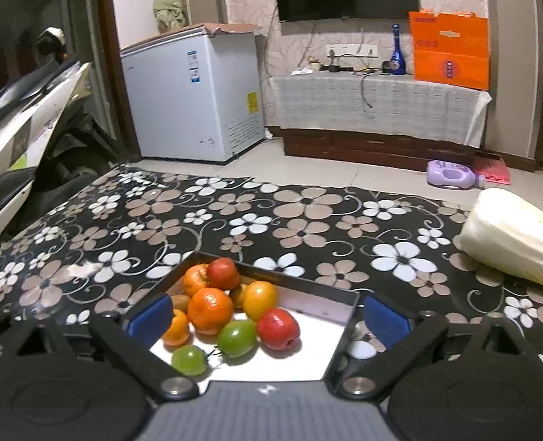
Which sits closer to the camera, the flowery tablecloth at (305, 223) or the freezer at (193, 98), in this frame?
The flowery tablecloth.

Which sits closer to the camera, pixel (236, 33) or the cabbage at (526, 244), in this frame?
The cabbage at (526, 244).

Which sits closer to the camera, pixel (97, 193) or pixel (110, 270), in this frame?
Pixel (110, 270).

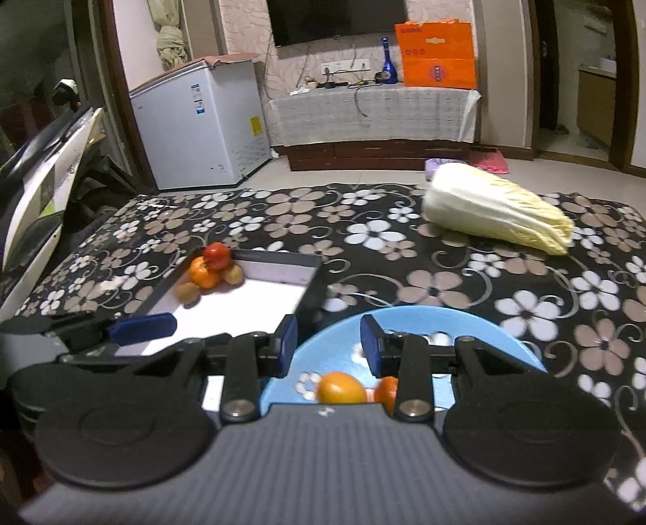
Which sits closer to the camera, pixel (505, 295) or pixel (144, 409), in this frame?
Pixel (144, 409).

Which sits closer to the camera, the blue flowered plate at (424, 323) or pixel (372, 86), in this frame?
The blue flowered plate at (424, 323).

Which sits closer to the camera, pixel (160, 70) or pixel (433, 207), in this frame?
Pixel (433, 207).

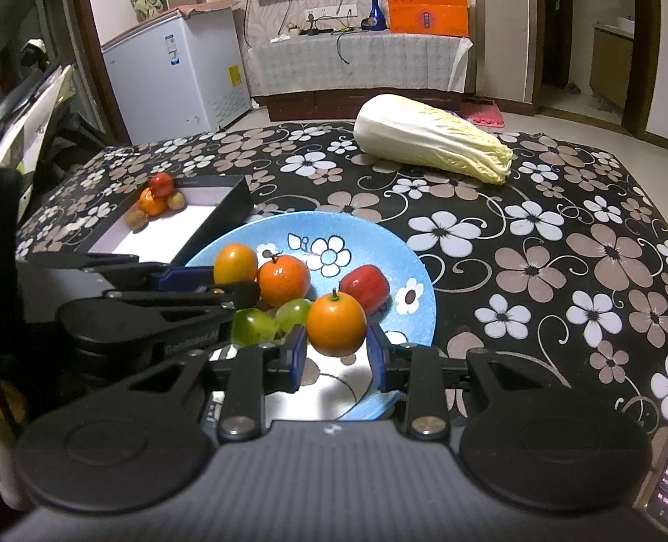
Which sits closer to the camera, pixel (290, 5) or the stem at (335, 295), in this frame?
The stem at (335, 295).

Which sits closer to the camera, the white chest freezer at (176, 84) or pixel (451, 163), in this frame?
Pixel (451, 163).

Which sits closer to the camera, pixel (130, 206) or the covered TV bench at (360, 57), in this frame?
Pixel (130, 206).

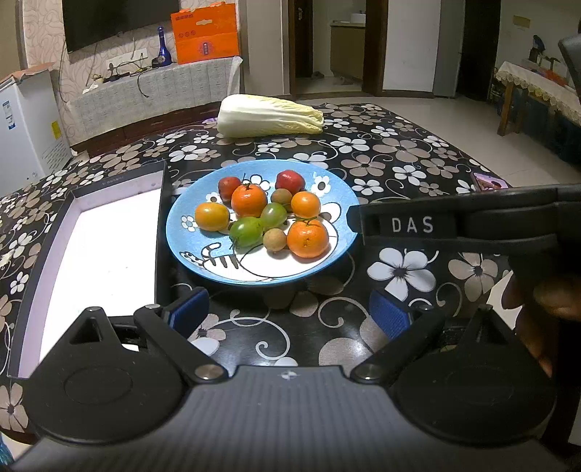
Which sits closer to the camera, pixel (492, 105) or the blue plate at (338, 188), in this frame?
The blue plate at (338, 188).

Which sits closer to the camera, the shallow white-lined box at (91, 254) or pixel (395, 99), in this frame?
The shallow white-lined box at (91, 254).

